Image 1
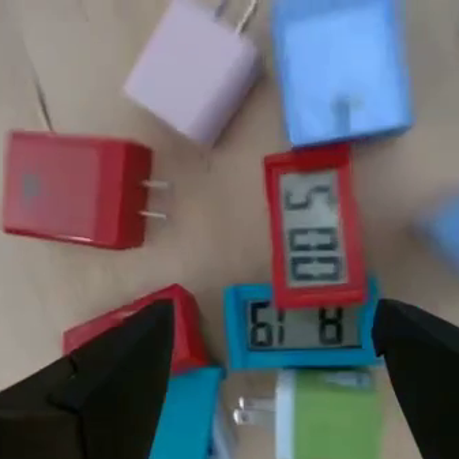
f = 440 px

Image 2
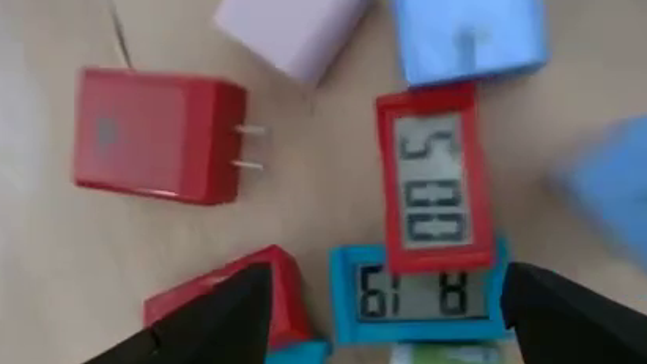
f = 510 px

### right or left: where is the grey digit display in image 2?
Right.

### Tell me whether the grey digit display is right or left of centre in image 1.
Right.

